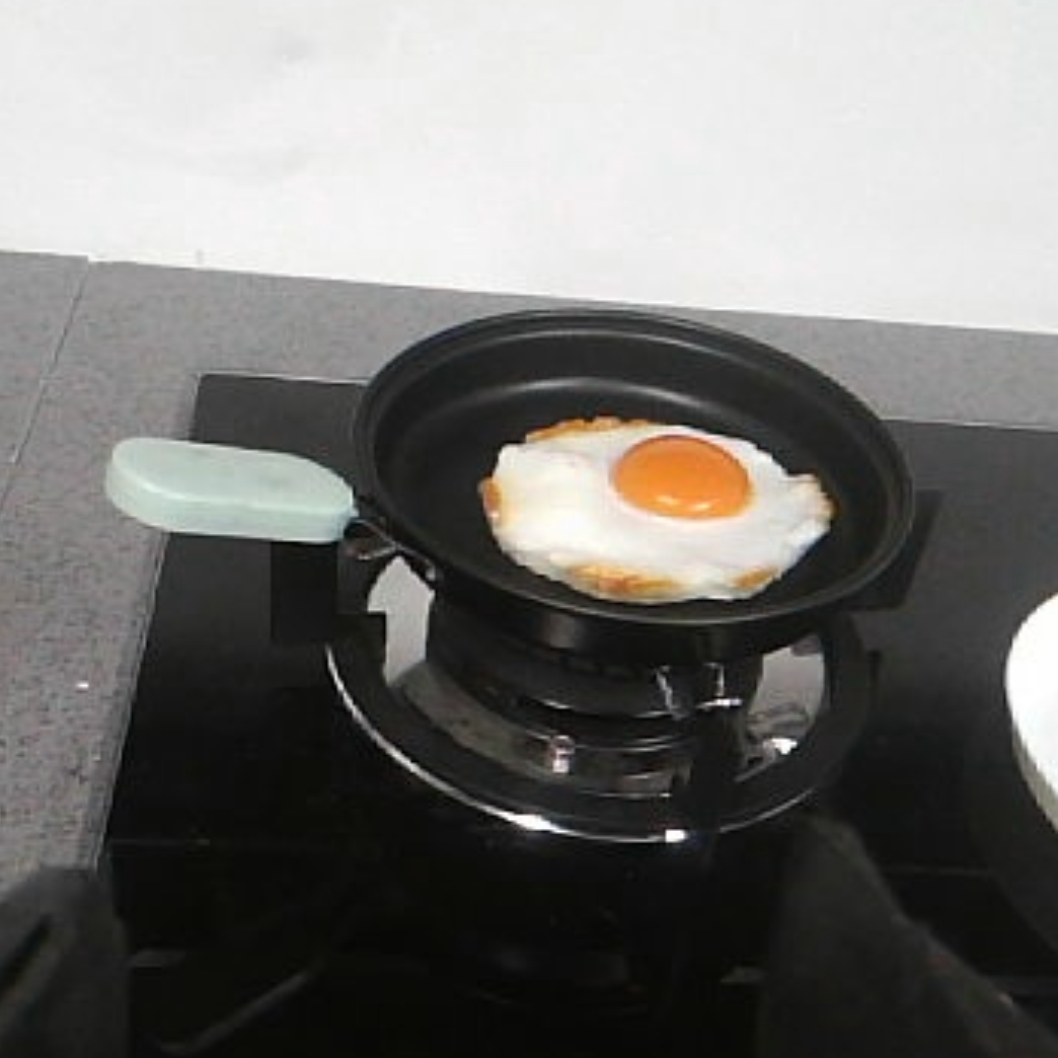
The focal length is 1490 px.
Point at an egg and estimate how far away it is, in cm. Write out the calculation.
Pixel: (609, 506)
Endpoints: (480, 493), (824, 534)
Size in the image = √((824 - 480)² + (534 - 493)²) = 346 px
Physical size ≈ 10.3 cm
Depth = focal length · physical size / size in the image = 1490 · 10.3 / 346 = 44.4 cm
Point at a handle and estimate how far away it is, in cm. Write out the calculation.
Pixel: (177, 484)
Endpoints: (106, 478), (354, 506)
Size in the image = √((354 - 106)² + (506 - 478)²) = 250 px
Physical size ≈ 6.3 cm
Depth = focal length · physical size / size in the image = 1490 · 6.3 / 250 = 37.5 cm
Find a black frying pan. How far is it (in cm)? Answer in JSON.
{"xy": [481, 384], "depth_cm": 48.4}
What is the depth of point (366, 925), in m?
0.397
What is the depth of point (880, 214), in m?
0.687
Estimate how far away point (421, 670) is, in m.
0.461
